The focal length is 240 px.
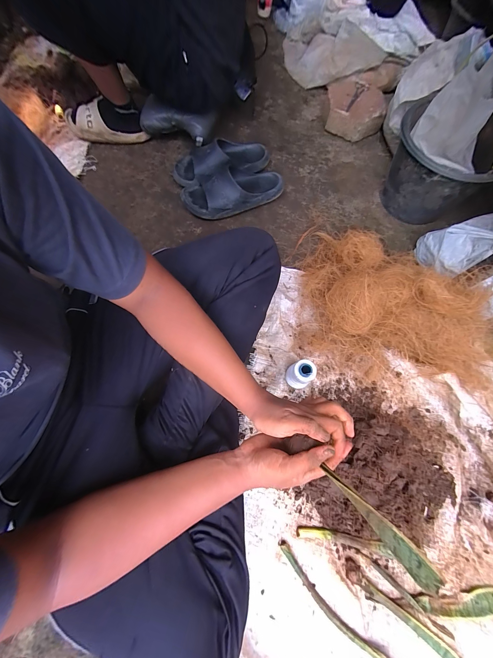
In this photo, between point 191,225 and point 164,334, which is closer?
point 164,334

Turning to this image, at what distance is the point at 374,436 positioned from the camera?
504mm

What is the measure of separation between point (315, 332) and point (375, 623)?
56.5 centimetres

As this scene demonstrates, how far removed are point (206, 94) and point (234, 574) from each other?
1.052 m

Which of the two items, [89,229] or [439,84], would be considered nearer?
[89,229]

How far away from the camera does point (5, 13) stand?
1.024m

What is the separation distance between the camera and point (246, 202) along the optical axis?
28.10 inches

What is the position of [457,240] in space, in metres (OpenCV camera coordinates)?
(0.505, -0.213, 0.578)

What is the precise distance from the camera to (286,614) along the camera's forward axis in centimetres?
45.1

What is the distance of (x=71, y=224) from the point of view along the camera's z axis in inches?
9.81

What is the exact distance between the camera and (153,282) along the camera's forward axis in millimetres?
354

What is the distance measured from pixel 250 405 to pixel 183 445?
0.535 ft

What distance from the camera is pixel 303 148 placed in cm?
83.0

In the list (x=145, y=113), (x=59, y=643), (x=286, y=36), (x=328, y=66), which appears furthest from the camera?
(x=286, y=36)

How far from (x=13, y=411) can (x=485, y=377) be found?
2.870ft

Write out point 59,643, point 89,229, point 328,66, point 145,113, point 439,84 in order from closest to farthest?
point 89,229
point 59,643
point 439,84
point 145,113
point 328,66

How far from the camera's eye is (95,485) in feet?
1.166

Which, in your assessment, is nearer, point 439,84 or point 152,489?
point 152,489

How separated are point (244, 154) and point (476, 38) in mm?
593

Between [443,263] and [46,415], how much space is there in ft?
2.834

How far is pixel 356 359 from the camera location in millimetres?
594

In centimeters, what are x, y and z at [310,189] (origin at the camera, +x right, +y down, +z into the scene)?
(20.7, -45.1, 78.2)

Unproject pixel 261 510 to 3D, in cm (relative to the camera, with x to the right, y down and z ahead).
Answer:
(3.1, 37.7, 50.1)
